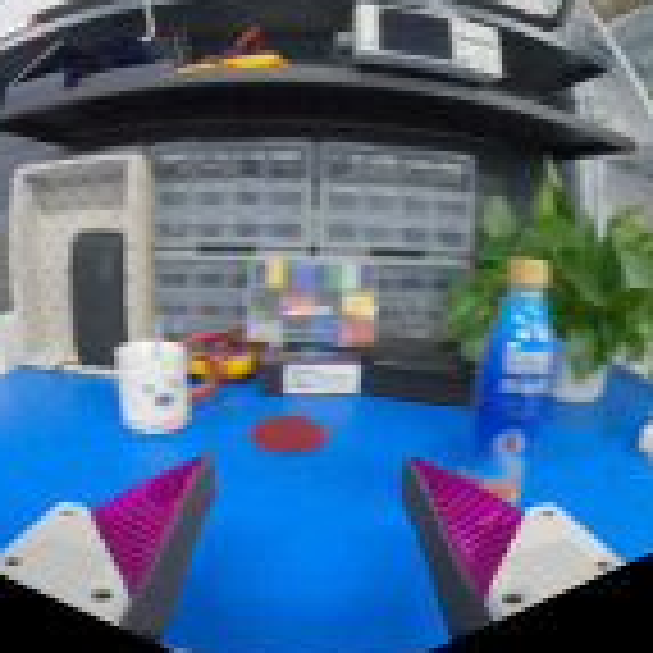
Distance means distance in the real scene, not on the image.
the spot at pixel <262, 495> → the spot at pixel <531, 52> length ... 88 cm
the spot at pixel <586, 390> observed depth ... 52 cm
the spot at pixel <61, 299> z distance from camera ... 60 cm
